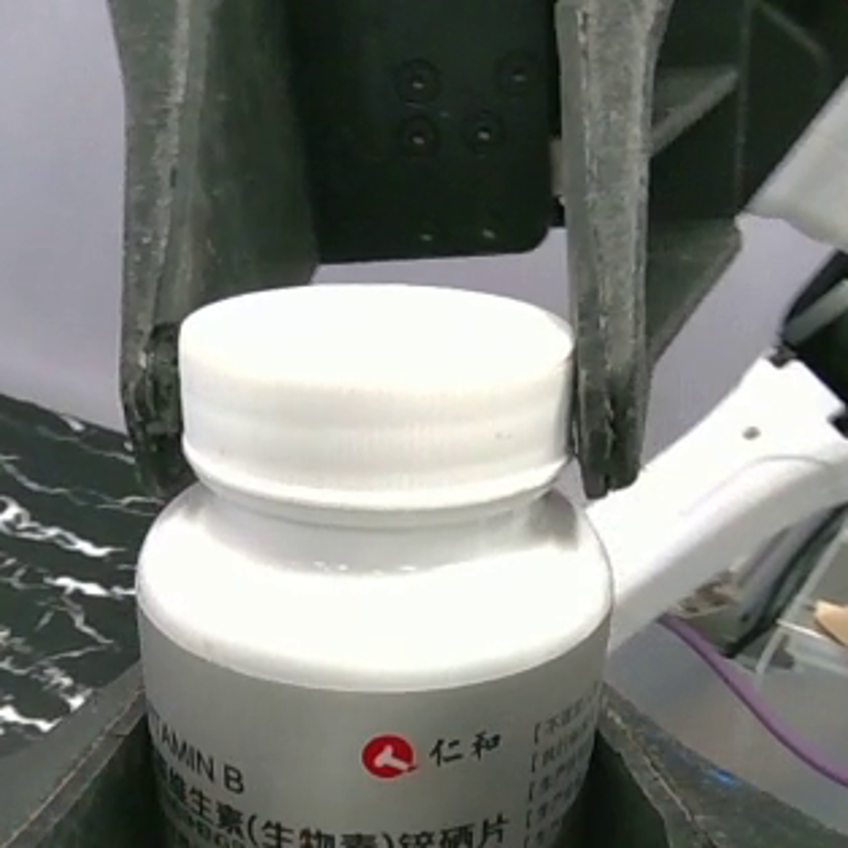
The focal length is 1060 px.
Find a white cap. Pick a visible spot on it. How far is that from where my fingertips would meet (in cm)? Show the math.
Where the fingertips would meet: pixel (371, 688), depth ~ 14.9 cm
White cap: pixel (330, 395), depth ~ 8.6 cm
Ahead = object depth - fingertip depth = 8.6 - 14.9 = -6.3 cm
Right of the fingertips ~ -0.3 cm
Down from the fingertips ~ -3.1 cm
Total distance = sqrt(ahead**2 + right**2 + down**2) = sqrt((-6.3)**2 + (-0.3)**2 + (-3.1)**2) = 7.0 cm
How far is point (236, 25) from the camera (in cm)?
12.9
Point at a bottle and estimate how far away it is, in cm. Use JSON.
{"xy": [371, 598], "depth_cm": 9.3}
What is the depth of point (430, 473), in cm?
8.8
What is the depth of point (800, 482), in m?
0.458
